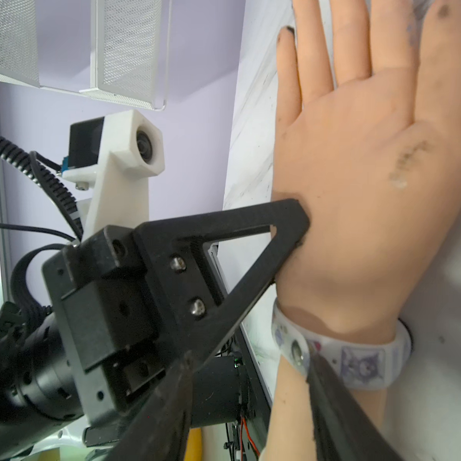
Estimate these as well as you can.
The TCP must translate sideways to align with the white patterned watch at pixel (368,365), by 4 cm to the right.
